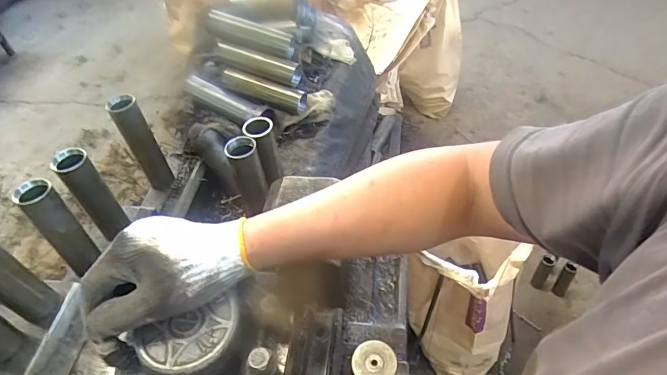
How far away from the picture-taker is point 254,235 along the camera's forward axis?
0.349m

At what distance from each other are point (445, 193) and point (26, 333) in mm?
516

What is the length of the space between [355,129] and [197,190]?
34.3 centimetres

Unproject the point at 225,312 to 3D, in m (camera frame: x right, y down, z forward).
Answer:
(-0.086, 0.100, 0.346)

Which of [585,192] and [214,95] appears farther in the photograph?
[214,95]

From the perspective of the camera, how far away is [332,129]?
83.4cm

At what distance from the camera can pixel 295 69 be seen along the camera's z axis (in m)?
0.802

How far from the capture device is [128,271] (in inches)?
12.85

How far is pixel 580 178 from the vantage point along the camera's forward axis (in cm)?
27.1

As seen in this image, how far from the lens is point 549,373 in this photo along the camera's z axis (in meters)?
0.262

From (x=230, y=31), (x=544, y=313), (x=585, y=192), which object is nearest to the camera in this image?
(x=585, y=192)

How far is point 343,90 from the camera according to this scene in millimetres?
942

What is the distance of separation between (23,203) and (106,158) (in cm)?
161.1

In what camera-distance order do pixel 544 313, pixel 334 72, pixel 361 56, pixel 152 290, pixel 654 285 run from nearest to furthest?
pixel 654 285 → pixel 152 290 → pixel 334 72 → pixel 361 56 → pixel 544 313

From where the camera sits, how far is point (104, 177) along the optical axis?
1930 millimetres

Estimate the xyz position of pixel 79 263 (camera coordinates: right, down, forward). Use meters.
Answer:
(-0.351, 0.105, 0.601)

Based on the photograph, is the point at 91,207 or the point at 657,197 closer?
the point at 657,197

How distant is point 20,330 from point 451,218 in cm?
51.7

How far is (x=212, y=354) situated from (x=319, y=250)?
0.114 meters

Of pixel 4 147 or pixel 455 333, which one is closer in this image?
pixel 455 333

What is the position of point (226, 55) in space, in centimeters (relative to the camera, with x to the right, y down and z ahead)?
(-19.9, -24.5, 80.6)

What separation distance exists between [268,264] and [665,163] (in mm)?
271

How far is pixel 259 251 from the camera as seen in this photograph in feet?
1.146
